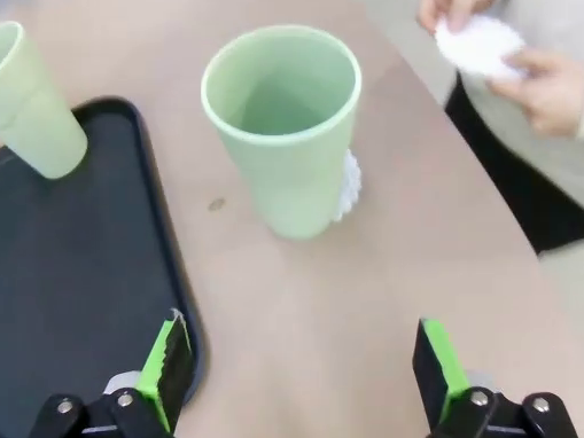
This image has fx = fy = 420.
Q: What's the distance to pixel (109, 131) from the camera position?
A: Around 409 millimeters.
Q: Is the gap between the camera and pixel (201, 146) smaller than 700 millimeters?
A: Yes.
Q: What distance separates pixel (461, 333) from the camera?
A: Roughly 299 millimeters.
